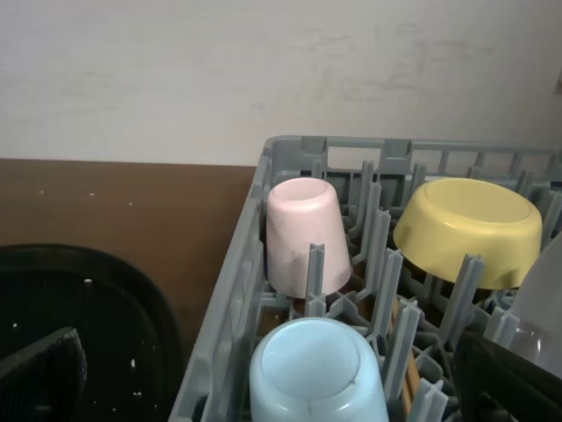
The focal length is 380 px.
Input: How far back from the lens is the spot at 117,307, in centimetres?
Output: 34.0 centimetres
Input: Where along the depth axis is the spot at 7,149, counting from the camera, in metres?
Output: 0.651 metres
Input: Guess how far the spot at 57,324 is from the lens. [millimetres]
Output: 321 millimetres
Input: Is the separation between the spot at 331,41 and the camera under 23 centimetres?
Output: no
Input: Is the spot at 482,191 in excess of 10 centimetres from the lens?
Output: yes
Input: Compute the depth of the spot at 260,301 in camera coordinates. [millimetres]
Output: 330 millimetres
